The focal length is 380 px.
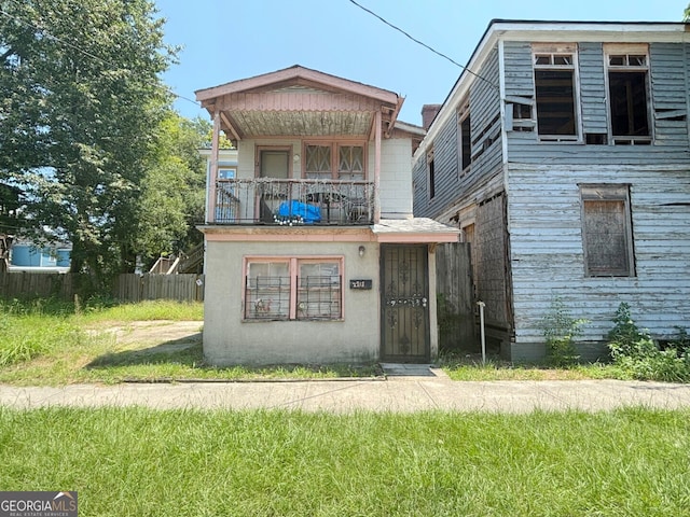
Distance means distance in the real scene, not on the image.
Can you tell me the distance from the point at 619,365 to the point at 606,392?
6.11 ft

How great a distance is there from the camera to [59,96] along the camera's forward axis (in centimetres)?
1516

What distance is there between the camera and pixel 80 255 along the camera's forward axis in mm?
16656

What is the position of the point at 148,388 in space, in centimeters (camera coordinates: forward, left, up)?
(603, 308, -204)

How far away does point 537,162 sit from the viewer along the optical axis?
8438 millimetres

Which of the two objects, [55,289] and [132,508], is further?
[55,289]

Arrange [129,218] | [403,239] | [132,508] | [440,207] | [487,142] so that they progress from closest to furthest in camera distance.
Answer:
1. [132,508]
2. [403,239]
3. [487,142]
4. [440,207]
5. [129,218]

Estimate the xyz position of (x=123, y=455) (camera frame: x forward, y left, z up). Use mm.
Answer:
(3363, 1936, -1720)

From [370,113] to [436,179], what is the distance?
6.94 meters

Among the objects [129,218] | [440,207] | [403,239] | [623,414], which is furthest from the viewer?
[129,218]

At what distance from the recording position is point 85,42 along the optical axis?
629 inches

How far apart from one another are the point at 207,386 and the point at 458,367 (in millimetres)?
4562

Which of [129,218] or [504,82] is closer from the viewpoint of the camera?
[504,82]

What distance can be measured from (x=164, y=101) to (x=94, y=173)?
5.44 meters

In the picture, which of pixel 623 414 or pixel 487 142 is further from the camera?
pixel 487 142

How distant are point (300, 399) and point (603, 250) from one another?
7.24 m

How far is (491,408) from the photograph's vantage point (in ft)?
16.2

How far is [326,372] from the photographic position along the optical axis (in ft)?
23.0

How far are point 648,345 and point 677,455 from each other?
198 inches

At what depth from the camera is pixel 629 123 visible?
9523mm

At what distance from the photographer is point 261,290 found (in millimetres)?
7840

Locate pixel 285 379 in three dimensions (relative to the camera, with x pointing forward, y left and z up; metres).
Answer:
(6.52, 1.01, -2.05)

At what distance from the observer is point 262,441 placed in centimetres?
366
